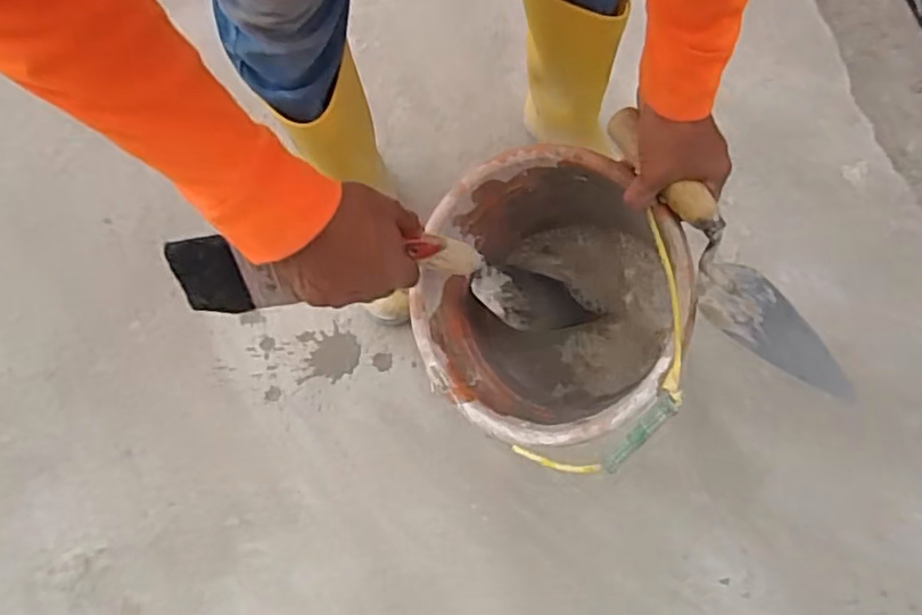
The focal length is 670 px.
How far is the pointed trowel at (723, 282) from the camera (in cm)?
58.1
